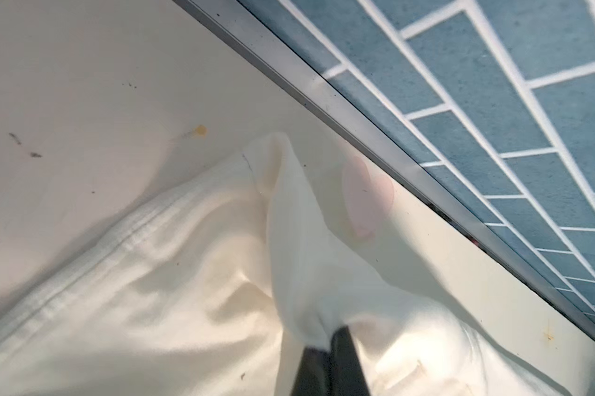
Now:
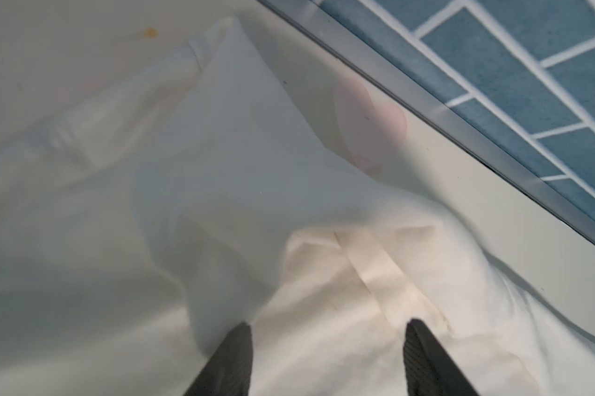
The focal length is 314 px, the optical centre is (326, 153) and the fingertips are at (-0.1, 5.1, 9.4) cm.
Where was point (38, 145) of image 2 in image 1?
[115, 251]
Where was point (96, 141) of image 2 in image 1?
[163, 241]
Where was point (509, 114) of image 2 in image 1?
[469, 180]
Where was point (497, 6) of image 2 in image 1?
[475, 115]
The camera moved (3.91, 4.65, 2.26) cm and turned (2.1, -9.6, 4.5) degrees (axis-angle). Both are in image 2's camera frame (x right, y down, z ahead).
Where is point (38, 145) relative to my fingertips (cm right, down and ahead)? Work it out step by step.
Same point in image 1: (115, 251)
Lens distortion: small
Without the rotation = (115, 251) rotated by (-2.1, 9.6, -4.5) degrees = (190, 268)
Disparity in x = 190 - 38 = 152 px
Pixels from centre = 190 - 326 = -136 px
Depth = (focal length * move right - pixels from centre * move ahead) / disparity = (314 * 3.91 - (-136) * 2.26) / 152 = (1227.74 - (-307.36)) / 152 = 1535.1 / 152 = 10.1 cm
Right of the camera = (x - centre x) * depth / focal length = (38 - 326) * 10.1 / 314 = -9.3 cm
Down from the camera = (y - centre y) * depth / focal length = (145 - 153) * 10.1 / 314 = -0.3 cm
From the fingertips = (right, down, depth) - fingertips = (-9.3, -0.3, 10.1) - (-0.1, 5.1, 9.4) = (-9.2, -5.4, 0.7) cm
Between the fingers? no
